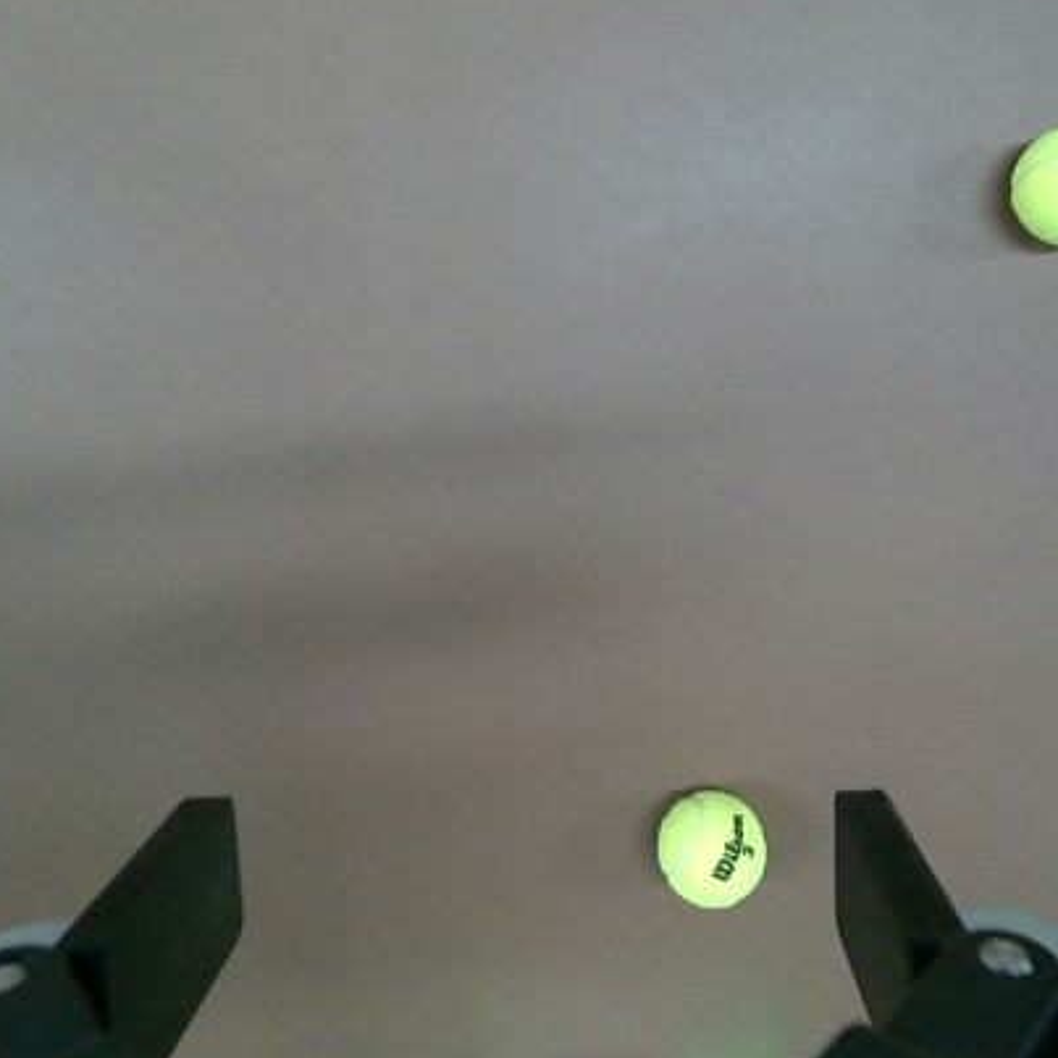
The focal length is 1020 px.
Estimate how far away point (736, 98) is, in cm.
59.6
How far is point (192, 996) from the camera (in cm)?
13.3
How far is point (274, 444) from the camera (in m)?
0.633
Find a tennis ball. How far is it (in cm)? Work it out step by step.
Location: (710, 849)
Opposite edges: (712, 788), (712, 909)
Apparent size = 909 - 788 = 121 px
Physical size ≈ 7.0 cm
Distance = focal length · physical size / apparent size = 1020 · 7.0 / 121 = 59.0 cm
